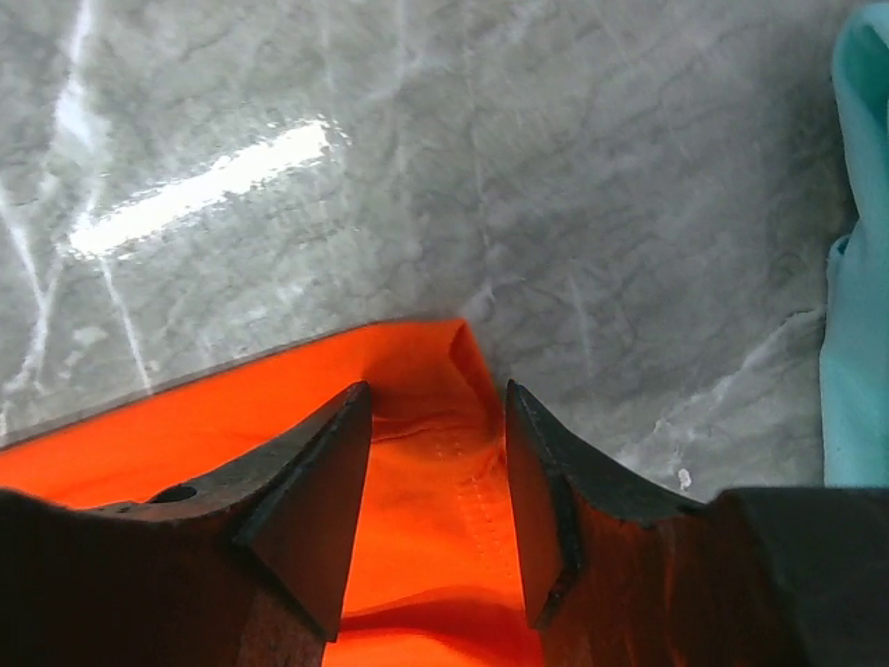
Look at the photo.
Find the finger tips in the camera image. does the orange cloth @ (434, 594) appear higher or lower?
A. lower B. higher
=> A
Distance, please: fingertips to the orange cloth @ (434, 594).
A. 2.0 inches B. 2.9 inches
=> B
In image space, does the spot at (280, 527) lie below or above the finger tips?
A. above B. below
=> B
